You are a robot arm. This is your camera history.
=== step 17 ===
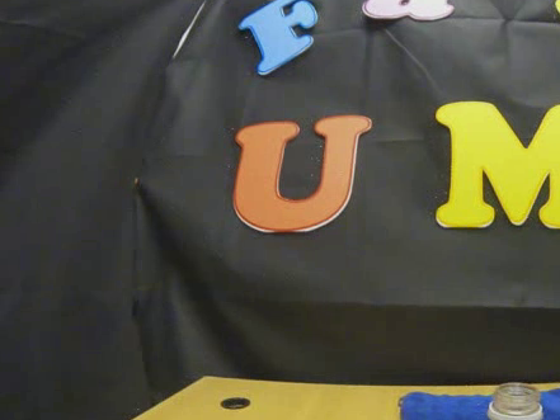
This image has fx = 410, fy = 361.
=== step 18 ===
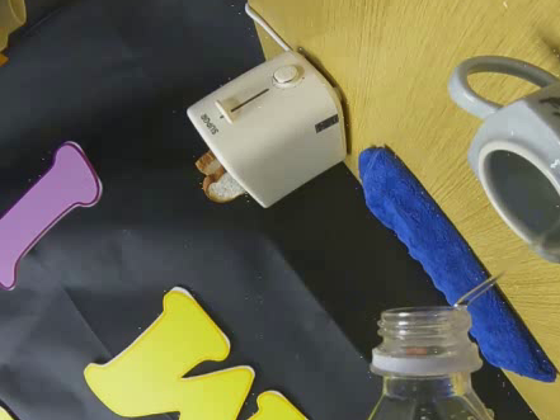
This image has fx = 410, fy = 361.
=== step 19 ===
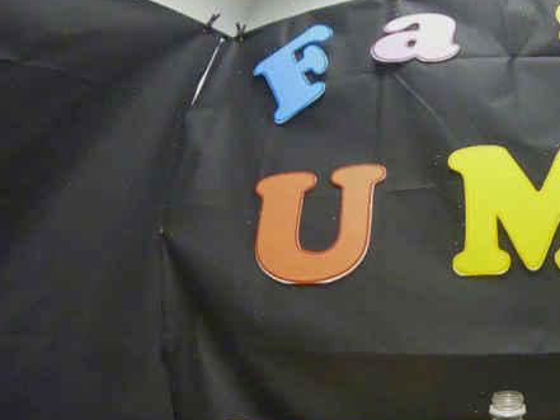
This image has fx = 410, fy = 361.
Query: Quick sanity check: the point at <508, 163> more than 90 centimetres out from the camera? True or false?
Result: False
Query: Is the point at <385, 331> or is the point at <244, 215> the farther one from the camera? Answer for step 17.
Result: I think the point at <244, 215>.
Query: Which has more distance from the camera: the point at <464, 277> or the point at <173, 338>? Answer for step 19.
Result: That's the point at <173, 338>.
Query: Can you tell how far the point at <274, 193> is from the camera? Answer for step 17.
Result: About 82.0 centimetres.
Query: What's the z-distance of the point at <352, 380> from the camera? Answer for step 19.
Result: 68.0 centimetres, roughly.
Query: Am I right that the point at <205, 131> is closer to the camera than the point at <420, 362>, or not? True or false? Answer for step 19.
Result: False
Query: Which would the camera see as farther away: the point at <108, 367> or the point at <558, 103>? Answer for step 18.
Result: the point at <108, 367>
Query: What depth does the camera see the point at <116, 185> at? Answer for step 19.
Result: About 91.0 centimetres.
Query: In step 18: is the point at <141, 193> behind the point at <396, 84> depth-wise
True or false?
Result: True
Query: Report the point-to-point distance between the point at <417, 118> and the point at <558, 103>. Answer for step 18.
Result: It comes to 21.2 centimetres.
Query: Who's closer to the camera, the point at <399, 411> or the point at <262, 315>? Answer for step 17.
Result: Should be the point at <399, 411>.
